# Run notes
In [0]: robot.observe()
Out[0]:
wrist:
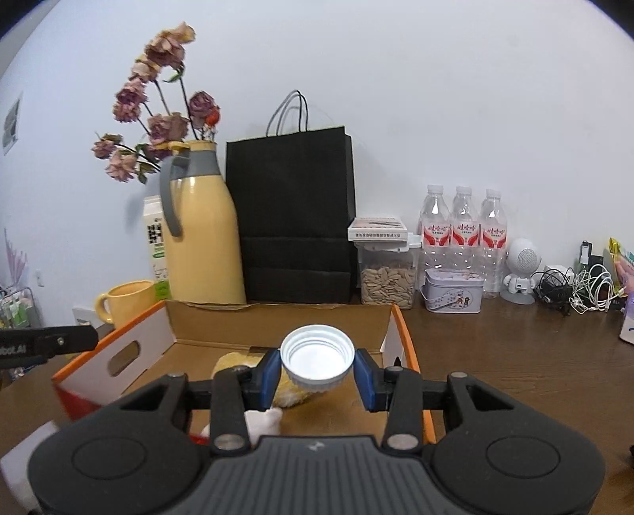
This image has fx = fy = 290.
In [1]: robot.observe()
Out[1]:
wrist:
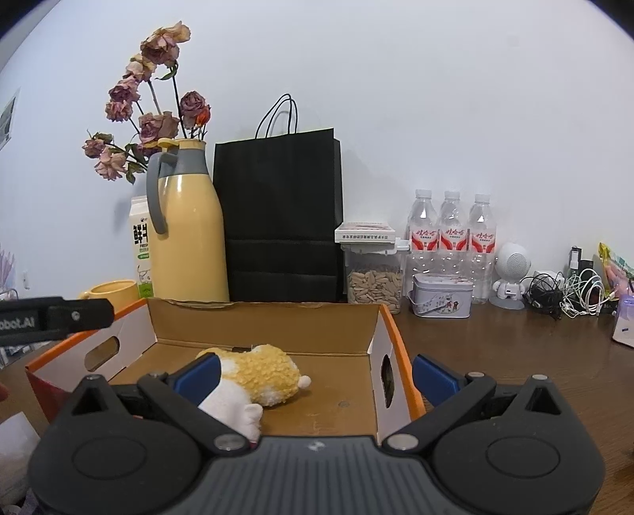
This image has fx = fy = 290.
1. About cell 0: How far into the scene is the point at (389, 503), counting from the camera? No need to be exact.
approx. 4 centimeters
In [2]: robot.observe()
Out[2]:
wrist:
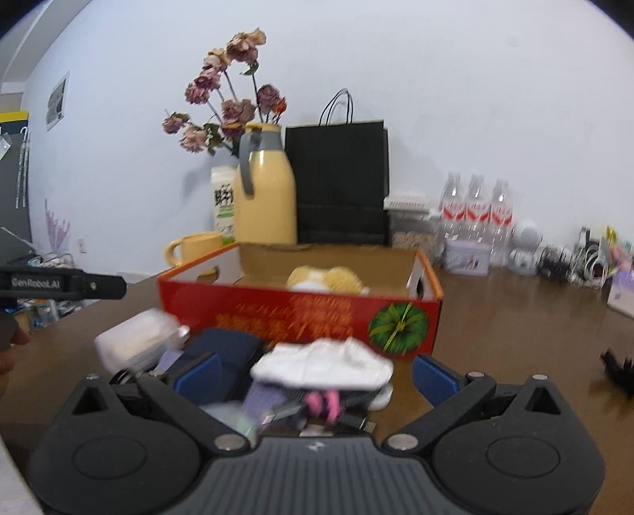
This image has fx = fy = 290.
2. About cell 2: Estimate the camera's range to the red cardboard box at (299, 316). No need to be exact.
approx. 29 centimeters
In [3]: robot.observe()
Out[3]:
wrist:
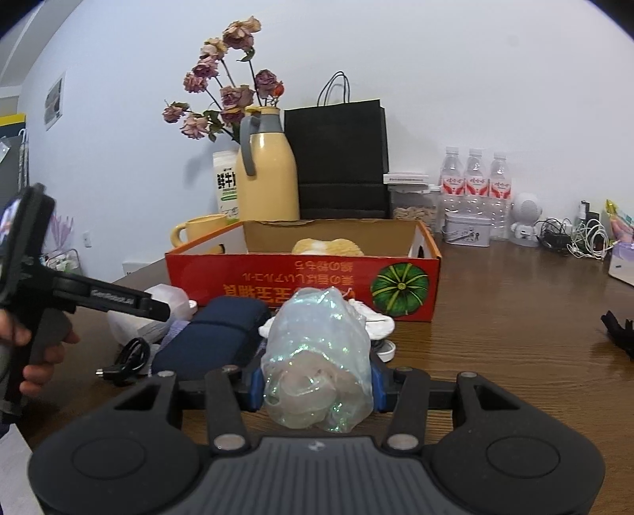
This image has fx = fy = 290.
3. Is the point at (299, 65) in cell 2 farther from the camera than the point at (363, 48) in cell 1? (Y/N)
Y
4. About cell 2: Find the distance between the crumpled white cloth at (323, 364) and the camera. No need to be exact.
approx. 23 centimeters
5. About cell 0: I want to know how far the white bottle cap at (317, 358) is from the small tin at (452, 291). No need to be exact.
approx. 41 centimeters
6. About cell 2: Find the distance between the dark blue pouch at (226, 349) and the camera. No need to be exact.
approx. 25 centimeters
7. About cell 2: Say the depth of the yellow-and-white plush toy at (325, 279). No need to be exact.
approx. 38 centimeters
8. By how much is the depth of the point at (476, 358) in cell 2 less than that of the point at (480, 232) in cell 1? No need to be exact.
23 centimeters
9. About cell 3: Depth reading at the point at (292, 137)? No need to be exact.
approx. 67 centimeters
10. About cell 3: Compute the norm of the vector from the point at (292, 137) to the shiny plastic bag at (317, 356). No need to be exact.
approx. 69 centimeters
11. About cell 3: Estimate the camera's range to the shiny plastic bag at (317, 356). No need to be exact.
approx. 11 centimeters
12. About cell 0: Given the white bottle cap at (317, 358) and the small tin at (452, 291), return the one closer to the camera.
the white bottle cap
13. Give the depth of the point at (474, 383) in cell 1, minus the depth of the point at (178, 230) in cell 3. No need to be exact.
-53 centimeters
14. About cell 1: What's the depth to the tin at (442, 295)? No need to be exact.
approx. 47 centimeters
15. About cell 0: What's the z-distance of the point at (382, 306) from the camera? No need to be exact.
approx. 35 centimeters
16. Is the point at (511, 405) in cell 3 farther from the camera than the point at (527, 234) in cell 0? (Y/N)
N
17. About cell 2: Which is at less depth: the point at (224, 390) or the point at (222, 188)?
the point at (224, 390)
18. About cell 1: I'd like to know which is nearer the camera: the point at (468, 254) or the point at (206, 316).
the point at (206, 316)
